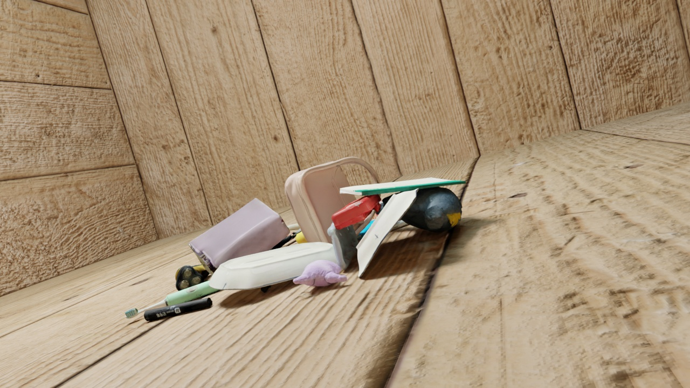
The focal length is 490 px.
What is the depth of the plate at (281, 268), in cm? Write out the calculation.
Opposite edges: (209, 281), (334, 252)
Physical size parallel to the image plane ≈ 24.3 cm
Apparent size = sqrt((334 - 209)^2 + (281 - 252)^2) = 128 px
Distance from the camera = focal length * physical size / apparent size = 490 * 24.3 / 128 = 93.0 cm
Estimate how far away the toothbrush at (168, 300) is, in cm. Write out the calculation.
Opposite edges: (125, 316), (211, 287)
Physical size parallel to the image plane ≈ 18.1 cm
Apparent size = sqrt((211 - 125)^2 + (316 - 287)^2) = 91 px
Distance from the camera = focal length * physical size / apparent size = 490 * 18.1 / 91 = 97.5 cm
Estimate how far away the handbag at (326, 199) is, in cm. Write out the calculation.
Opposite edges: (294, 214), (379, 180)
Physical size parallel to the image plane ≈ 20.8 cm
Apparent size = sqrt((379 - 294)^2 + (214 - 180)^2) = 92 px
Distance from the camera = focal length * physical size / apparent size = 490 * 20.8 / 92 = 110.8 cm
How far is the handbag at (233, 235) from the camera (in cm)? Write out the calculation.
Opposite edges: (203, 264), (278, 214)
Physical size parallel to the image plane ≈ 21.0 cm
Apparent size = sqrt((278 - 203)^2 + (264 - 214)^2) = 90 px
Distance from the camera = focal length * physical size / apparent size = 490 * 21.0 / 90 = 114.3 cm
